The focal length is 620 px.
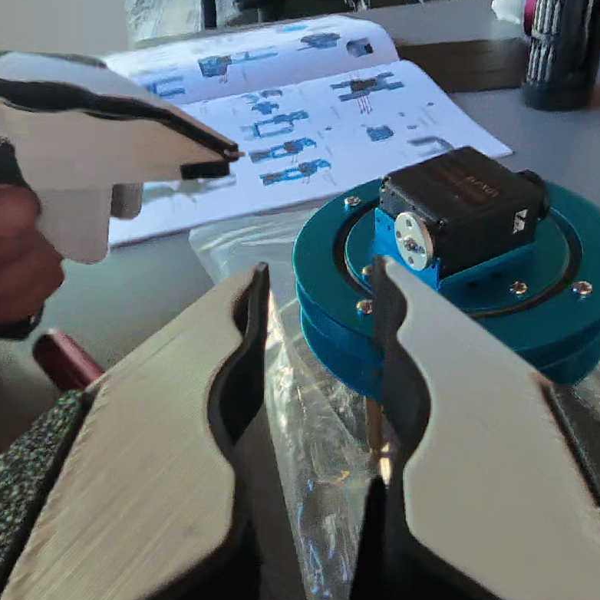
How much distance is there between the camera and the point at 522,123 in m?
0.48

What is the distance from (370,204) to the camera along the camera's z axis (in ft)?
0.85

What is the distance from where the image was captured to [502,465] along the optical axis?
0.257 ft

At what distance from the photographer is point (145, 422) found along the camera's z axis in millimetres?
88

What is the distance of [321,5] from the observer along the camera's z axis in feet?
4.53

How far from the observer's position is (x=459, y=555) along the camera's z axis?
6.7 cm
